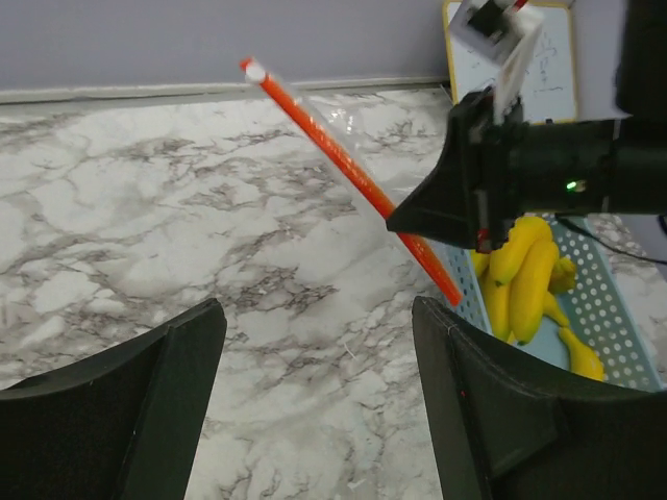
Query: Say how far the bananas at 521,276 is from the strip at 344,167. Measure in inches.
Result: About 10.1 in
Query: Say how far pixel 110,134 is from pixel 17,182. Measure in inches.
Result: About 4.7 in
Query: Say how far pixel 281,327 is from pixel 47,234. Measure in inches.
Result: About 10.7 in
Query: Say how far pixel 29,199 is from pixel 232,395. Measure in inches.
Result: About 12.4 in
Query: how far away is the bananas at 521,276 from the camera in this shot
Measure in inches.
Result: About 18.1 in
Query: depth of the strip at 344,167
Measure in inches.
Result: About 13.3 in
